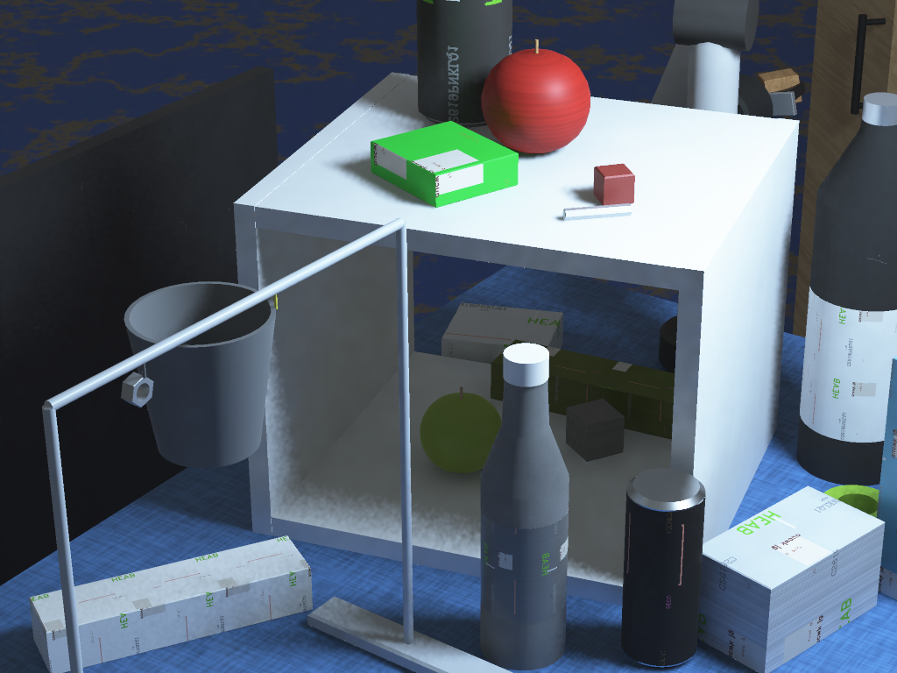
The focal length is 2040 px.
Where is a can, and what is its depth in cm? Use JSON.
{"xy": [662, 567], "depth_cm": 137.4}
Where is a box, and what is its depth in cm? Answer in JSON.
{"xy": [788, 578], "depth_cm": 138.5}
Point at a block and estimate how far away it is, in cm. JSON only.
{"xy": [595, 429], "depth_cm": 162.8}
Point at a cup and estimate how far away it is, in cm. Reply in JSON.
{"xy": [205, 379], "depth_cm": 117.1}
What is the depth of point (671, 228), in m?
1.412
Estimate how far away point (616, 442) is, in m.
1.643
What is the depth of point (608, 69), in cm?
472.6
